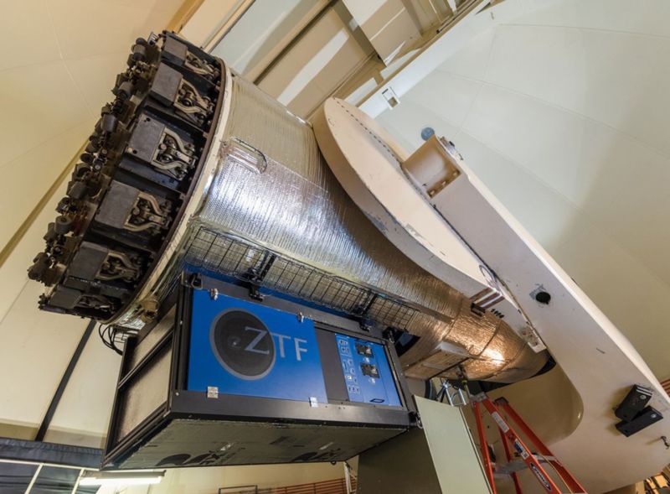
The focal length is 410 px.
**Question:** Along the viewing direction, how far away is the blue panel at <252, 351> in meters? Answer in a sentence.
**Answer:** The estimated depth of the blue panel at <252, 351> from the camera is 2.27 m.

**Question:** Along the viewing direction, how far away is the surface at <326, 246> in meters? Answer in a sentence.
**Answer:** Seen from the camera, the surface at <326, 246> lies at a depth of 2.59 m.

**Question:** The surface at <273, 365> and the blue panel at <252, 351>: distance in meters? Answer in a sentence.
**Answer:** The segment joining the surface at <273, 365> and the blue panel at <252, 351> has a length of 0.14 m.

**Question:** Any idea how far the surface at <272, 350> is from the surface at <182, 338> in meters? Answer in a sentence.
**Answer:** Between the surface at <272, 350> and the surface at <182, 338>, the distance is 0.50 m.

**Question:** Report the depth value at the surface at <182, 338>. Use meters. Answer in a sentence.
**Answer:** The camera's distance to the surface at <182, 338> comes out to 2.09 m.

**Question:** how about the surface at <272, 350>, is it farther than 1 m from the camera
True or false?
**Answer:** True.

**Question:** How much distance separates the camera from the surface at <273, 365> in meters? Answer in a sentence.
**Answer:** In camera coordinates, the surface at <273, 365> has a depth of 2.29 m.

